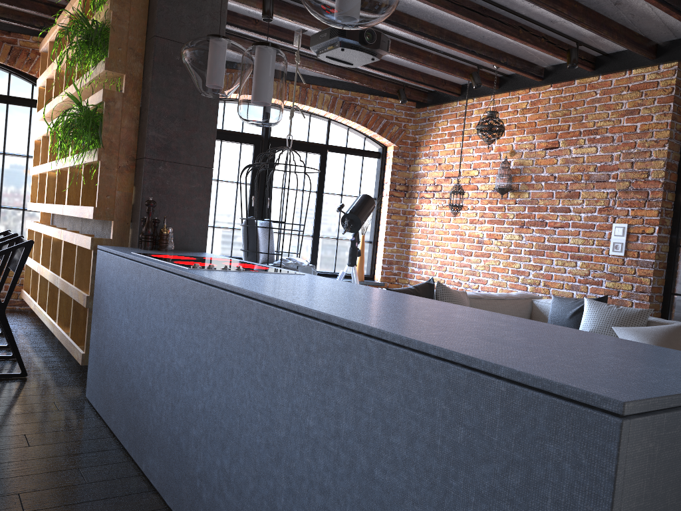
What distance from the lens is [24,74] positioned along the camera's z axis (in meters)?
5.70

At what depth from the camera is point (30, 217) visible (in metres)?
39.0

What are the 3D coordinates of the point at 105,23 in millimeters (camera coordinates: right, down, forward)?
(-1302, -1305, 3266)

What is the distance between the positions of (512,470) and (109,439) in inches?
89.1

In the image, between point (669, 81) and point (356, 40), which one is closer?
point (356, 40)

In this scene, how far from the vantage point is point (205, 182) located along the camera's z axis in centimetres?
349

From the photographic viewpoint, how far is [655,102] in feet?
15.1

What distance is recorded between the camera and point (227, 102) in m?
6.53

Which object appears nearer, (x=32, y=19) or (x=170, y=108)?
(x=170, y=108)

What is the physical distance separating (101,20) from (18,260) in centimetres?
150

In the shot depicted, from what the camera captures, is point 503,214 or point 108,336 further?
point 503,214

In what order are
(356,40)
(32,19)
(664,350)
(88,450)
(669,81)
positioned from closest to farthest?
(664,350) < (88,450) < (356,40) < (669,81) < (32,19)

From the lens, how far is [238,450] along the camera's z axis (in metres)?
1.65

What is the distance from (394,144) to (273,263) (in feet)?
8.35

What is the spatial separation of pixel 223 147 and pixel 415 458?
43823mm

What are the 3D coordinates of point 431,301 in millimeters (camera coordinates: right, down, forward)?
(284, 132, 1831)

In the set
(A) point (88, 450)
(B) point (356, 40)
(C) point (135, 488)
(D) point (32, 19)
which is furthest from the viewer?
(D) point (32, 19)

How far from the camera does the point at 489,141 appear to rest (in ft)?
17.9

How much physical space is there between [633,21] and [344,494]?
4.21 meters

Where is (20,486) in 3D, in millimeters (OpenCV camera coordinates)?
(-1160, 825, 2140)

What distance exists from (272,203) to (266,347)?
43.0m

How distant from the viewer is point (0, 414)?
9.34 feet

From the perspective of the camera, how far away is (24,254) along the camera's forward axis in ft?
11.3
